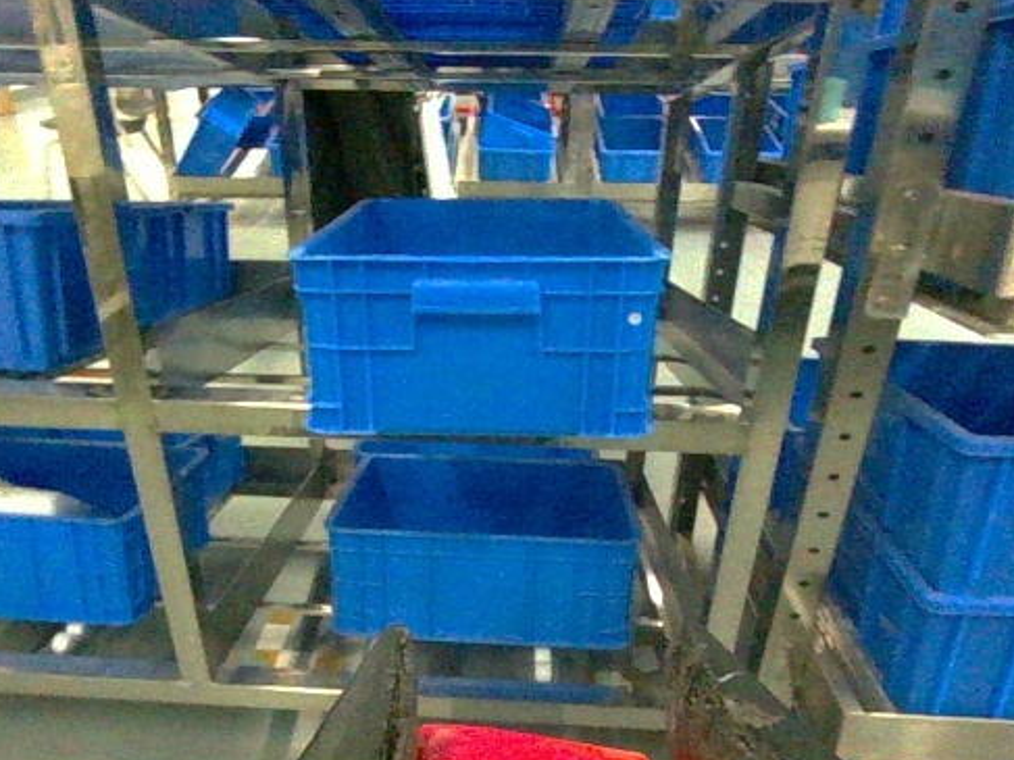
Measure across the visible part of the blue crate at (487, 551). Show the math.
True size ≈ 40.6 cm
Opposite edges: (331, 545), (637, 557)
Size in pixels = √((637 - 331)² + (557 - 545)²) = 306 px
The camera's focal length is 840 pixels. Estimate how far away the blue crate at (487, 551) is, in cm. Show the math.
Distance from the camera = focal length × true size / size in pixels = 840 × 40.6 / 306 = 111.5 cm
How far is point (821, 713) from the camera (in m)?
0.993
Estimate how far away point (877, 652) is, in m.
1.009
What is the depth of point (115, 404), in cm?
87.7
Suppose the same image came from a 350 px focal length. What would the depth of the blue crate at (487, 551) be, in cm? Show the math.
Distance from the camera = focal length × true size / size in pixels = 350 × 40.6 / 306 = 46.4 cm
